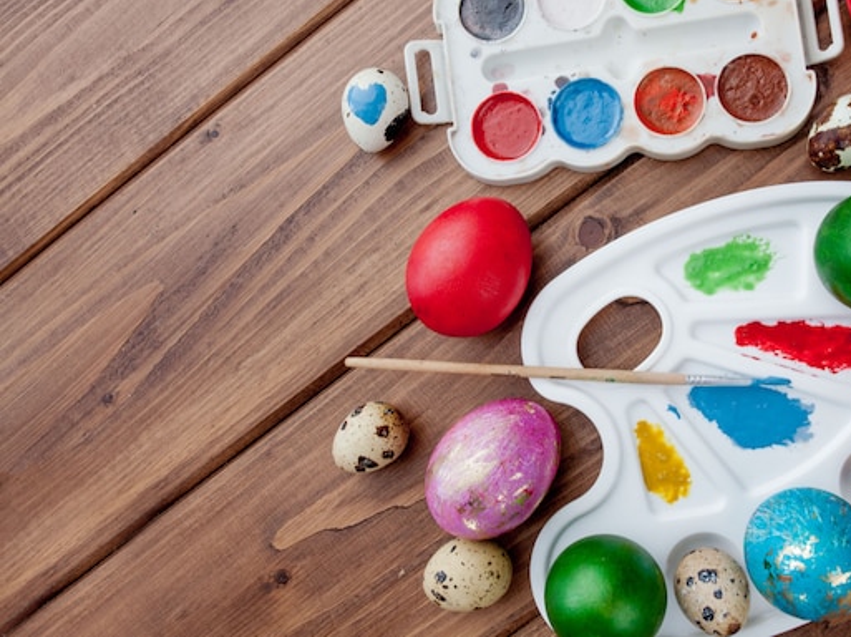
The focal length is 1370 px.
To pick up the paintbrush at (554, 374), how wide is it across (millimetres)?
4 mm
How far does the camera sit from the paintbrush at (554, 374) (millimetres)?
480 mm
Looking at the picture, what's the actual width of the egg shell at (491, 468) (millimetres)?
39 mm
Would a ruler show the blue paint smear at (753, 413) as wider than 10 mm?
yep
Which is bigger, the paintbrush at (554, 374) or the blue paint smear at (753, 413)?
the paintbrush
